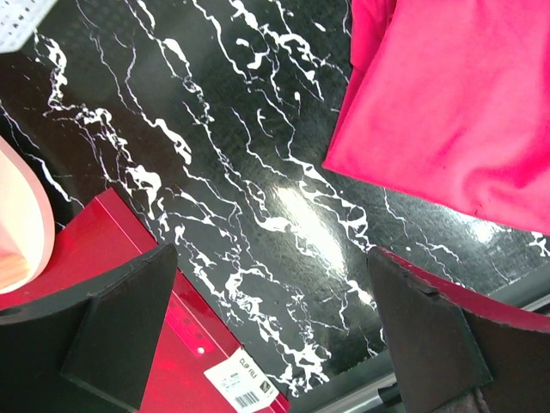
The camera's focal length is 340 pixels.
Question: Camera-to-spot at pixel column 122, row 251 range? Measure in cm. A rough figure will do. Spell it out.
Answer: Thirty-six centimetres.

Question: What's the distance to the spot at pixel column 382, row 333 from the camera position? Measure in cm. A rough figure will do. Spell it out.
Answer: Thirty-four centimetres.

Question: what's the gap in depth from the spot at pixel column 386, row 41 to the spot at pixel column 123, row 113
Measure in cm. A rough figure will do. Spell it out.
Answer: Nine centimetres.

